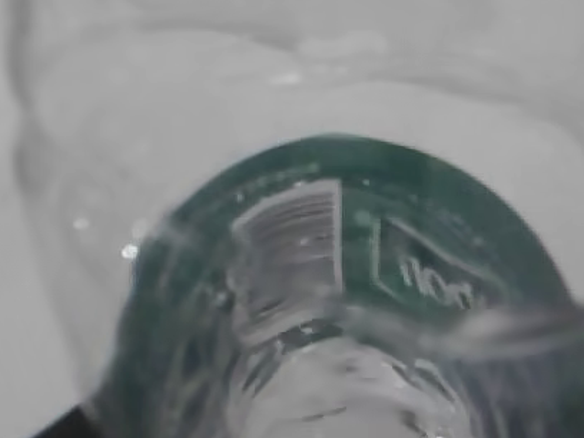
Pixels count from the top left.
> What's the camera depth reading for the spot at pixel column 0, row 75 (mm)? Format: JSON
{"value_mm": 495}
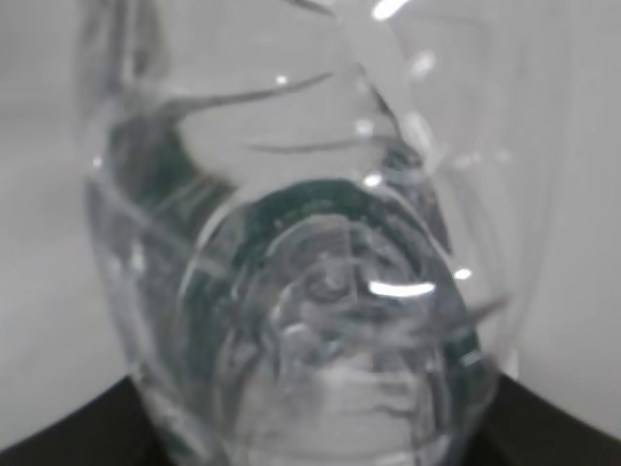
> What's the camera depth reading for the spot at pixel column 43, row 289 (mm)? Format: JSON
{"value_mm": 223}
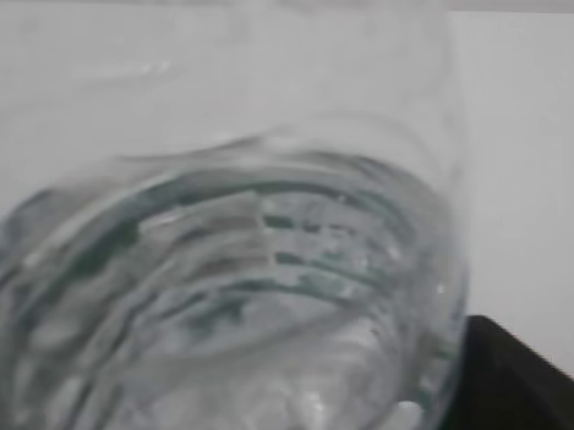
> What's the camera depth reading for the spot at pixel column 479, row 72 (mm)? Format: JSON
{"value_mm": 285}
